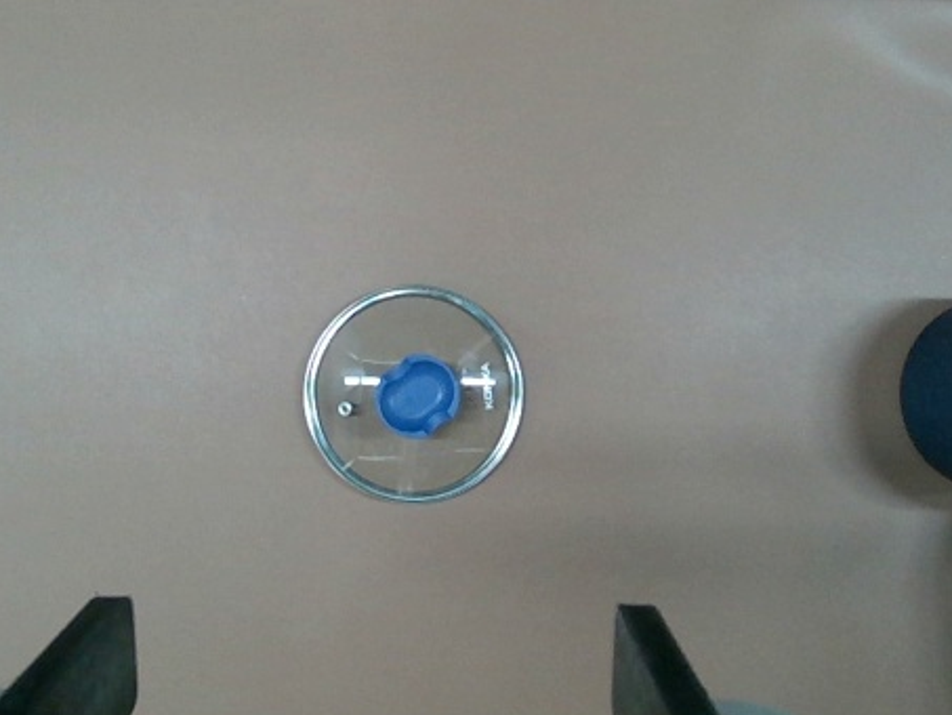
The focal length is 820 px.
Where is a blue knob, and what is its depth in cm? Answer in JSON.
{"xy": [417, 396], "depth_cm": 59.8}
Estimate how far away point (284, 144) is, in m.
0.654
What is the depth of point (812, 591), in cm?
66.2
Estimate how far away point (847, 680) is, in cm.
66.0
